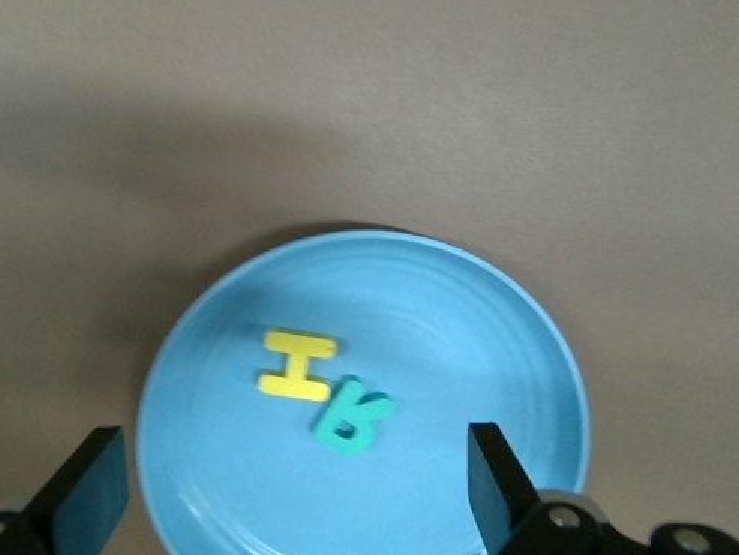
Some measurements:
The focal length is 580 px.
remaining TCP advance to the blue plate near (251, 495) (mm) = 99
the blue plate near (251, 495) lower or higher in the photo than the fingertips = lower
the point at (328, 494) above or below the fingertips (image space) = below
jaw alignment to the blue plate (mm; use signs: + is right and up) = -28, -82
